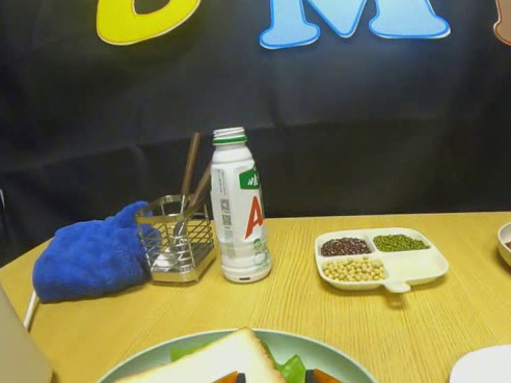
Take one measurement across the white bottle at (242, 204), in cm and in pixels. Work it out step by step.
True size: about 6.1 cm
Edges: (211, 209), (261, 202)
Apparent size = sqrt((261 - 211)^2 + (209 - 202)^2) = 50 px
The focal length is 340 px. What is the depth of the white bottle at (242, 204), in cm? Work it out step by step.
Distance from the camera = focal length * true size / apparent size = 340 * 6.1 / 50 = 41.5 cm
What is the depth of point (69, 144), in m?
0.69
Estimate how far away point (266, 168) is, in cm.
63.5
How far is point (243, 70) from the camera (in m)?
0.57
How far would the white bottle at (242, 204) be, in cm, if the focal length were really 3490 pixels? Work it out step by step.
Distance from the camera = focal length * true size / apparent size = 3490 * 6.1 / 50 = 425.8 cm
